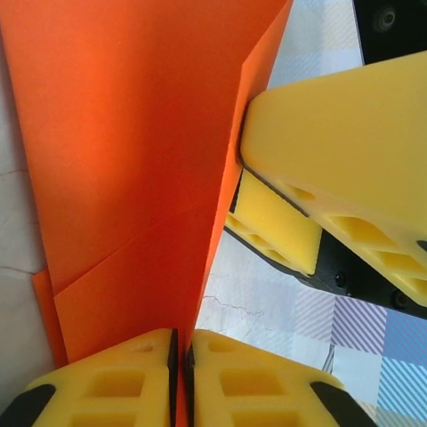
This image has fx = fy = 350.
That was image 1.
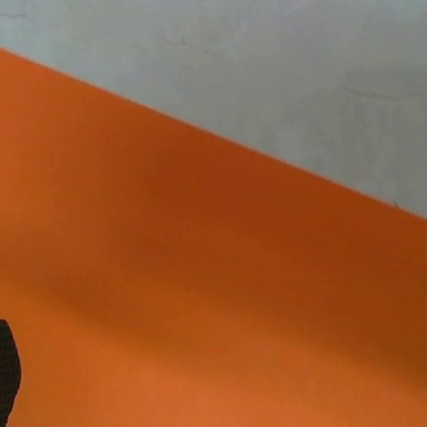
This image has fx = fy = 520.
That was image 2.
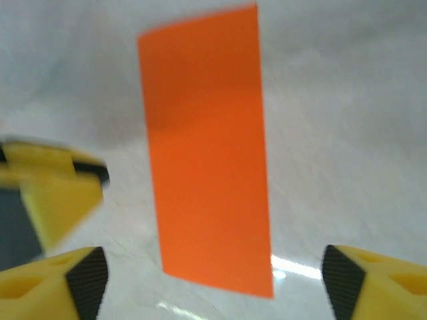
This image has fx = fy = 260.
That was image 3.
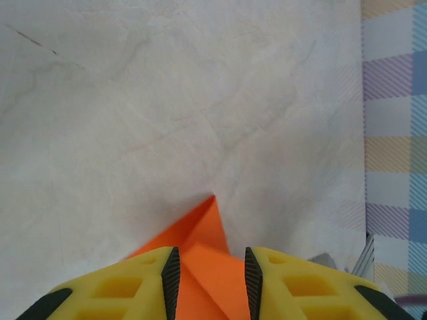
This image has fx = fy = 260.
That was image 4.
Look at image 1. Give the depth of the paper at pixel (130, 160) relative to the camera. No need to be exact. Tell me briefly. About 8 centimeters.
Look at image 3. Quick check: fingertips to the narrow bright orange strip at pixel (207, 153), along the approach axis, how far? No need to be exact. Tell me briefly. About 10 centimeters, forward only.
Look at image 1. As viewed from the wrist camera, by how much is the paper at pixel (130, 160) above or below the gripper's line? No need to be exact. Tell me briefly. I'd say 5 centimeters up.
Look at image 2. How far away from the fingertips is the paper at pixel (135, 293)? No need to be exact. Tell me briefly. Roughly 4 centimeters.
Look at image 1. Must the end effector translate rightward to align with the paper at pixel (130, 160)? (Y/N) N
